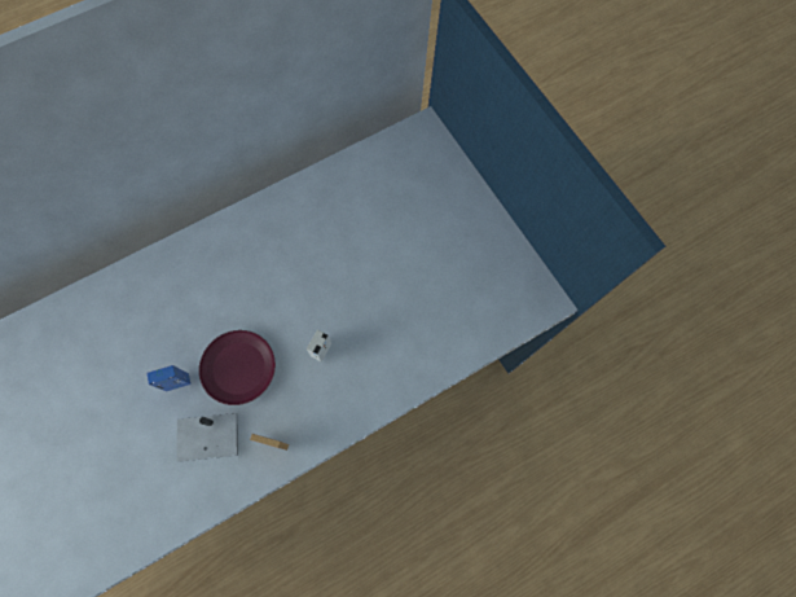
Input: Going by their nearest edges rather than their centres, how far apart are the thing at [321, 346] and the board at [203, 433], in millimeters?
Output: approx. 185mm
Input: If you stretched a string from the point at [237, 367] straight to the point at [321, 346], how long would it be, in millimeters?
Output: approx. 195mm
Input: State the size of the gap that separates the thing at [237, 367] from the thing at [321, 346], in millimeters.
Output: approx. 71mm
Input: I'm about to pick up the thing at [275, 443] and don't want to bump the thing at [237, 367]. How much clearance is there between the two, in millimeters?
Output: approx. 72mm
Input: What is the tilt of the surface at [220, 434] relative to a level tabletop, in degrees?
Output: approx. 0°
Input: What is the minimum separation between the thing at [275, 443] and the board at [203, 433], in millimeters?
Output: approx. 46mm
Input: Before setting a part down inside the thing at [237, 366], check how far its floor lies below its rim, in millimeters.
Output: approx. 15mm
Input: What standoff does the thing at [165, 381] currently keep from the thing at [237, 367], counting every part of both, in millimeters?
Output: approx. 24mm
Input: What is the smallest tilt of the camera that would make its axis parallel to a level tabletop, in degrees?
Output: approx. 72°
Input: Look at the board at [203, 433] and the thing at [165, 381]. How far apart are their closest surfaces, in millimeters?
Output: approx. 62mm
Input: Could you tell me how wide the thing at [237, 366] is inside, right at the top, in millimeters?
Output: approx. 151mm
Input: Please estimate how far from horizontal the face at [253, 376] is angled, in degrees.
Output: approx. 0°
